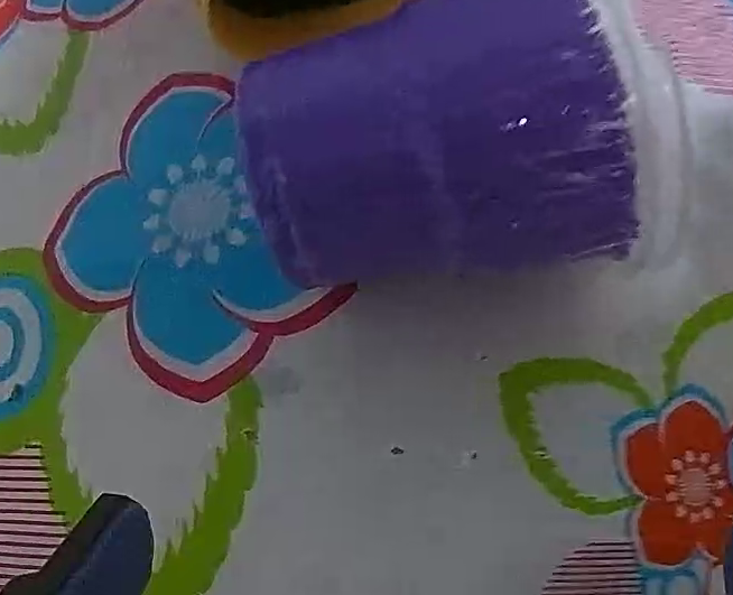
Give me the depth of the purple fuzzy cup at x=439, y=135. (Unit: mm) Number only.
118
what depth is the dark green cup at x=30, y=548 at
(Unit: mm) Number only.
No dark green cup visible.
